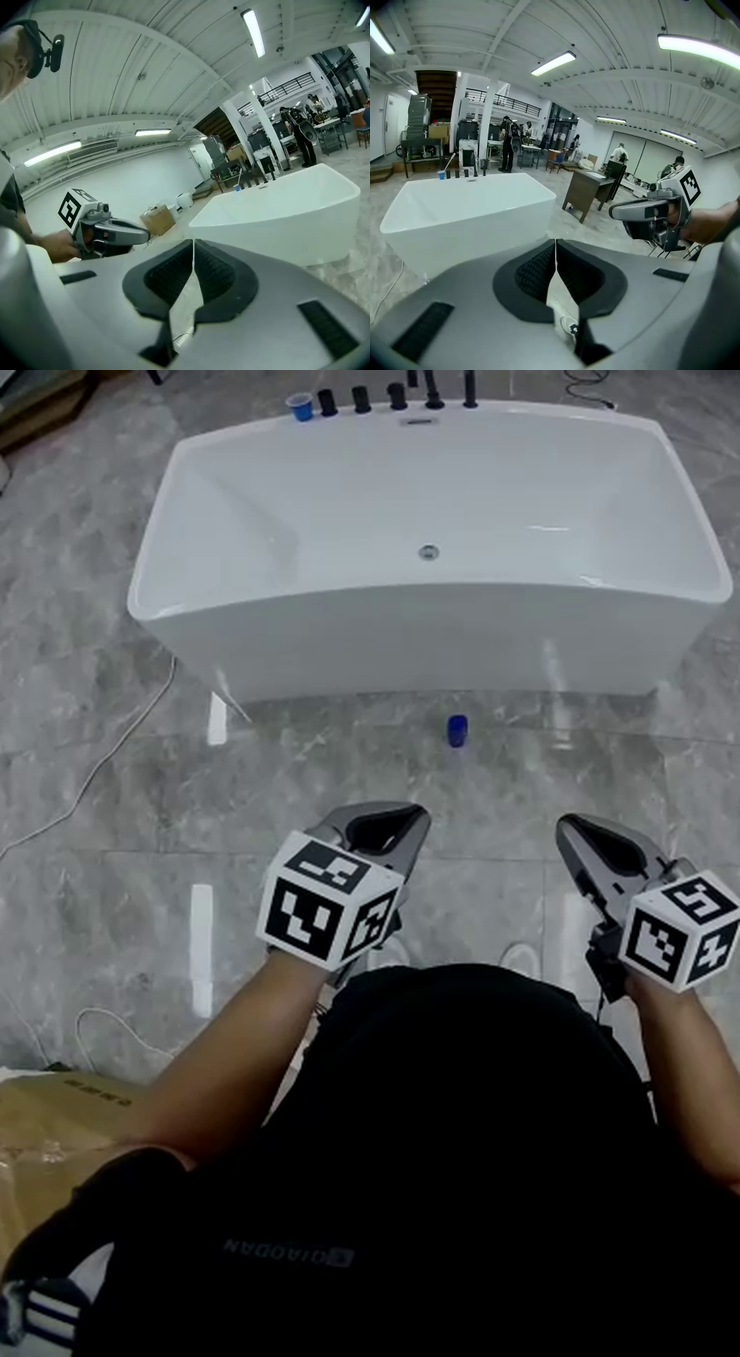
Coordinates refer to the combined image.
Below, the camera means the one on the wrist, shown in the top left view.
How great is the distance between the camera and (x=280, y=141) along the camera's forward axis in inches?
86.04

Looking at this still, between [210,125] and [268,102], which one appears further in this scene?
[268,102]

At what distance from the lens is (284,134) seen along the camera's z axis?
214.7 centimetres

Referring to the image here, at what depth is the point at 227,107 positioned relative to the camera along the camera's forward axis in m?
3.253

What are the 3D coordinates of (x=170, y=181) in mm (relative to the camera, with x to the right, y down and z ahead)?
(-557, -127, 4283)

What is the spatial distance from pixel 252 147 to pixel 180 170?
296.6cm

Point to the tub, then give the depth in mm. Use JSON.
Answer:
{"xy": [279, 214], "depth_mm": 541}

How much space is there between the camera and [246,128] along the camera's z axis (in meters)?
3.683

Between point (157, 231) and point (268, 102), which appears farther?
point (268, 102)

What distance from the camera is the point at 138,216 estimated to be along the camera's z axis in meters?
3.163

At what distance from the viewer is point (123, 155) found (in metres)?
3.019

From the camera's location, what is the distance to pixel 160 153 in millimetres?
4305

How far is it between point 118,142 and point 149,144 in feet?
4.104

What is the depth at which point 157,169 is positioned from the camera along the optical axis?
4032 mm

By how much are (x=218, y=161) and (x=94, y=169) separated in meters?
3.970

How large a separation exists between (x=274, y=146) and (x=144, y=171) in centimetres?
411.3

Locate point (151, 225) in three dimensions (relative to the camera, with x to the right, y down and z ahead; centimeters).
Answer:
(-88.0, 107.9, 275.3)

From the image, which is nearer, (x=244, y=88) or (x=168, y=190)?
(x=244, y=88)
